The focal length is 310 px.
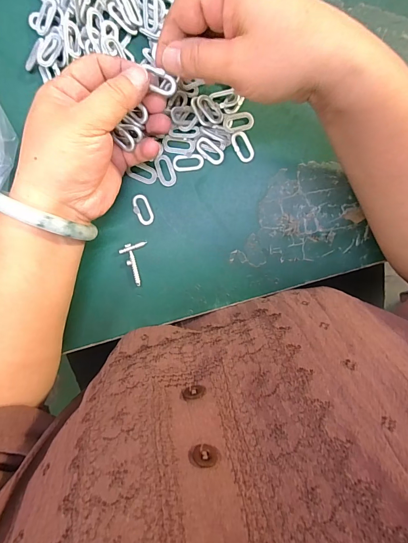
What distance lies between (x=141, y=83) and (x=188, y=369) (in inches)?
7.37

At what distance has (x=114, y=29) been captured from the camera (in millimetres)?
248

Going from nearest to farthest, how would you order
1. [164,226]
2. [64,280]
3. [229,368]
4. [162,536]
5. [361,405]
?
1. [162,536]
2. [361,405]
3. [229,368]
4. [64,280]
5. [164,226]

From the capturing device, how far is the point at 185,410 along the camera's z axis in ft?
0.590

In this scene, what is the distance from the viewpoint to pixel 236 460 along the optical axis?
0.540ft

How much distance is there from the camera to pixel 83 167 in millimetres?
189

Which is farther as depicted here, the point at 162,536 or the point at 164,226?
the point at 164,226

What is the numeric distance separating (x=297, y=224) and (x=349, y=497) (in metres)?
0.200

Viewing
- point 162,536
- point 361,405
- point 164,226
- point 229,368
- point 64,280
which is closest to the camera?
point 162,536

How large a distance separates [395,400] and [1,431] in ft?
0.788

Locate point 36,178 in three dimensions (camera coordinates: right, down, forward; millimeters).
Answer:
(-99, -55, 186)

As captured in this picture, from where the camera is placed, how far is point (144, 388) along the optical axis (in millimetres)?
196

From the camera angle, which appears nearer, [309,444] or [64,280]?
[309,444]

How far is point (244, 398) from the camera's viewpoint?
0.186 m

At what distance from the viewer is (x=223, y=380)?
0.195 metres

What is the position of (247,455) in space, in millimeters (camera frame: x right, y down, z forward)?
(23, 97, 166)

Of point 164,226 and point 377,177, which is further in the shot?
point 164,226

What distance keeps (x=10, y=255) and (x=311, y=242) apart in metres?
0.234

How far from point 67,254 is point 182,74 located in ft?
0.466

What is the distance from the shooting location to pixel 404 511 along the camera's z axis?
5.14 inches

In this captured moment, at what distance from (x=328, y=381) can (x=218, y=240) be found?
150mm

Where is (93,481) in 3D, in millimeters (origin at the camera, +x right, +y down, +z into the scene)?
(-55, 106, 157)

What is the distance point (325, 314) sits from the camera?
0.219 meters
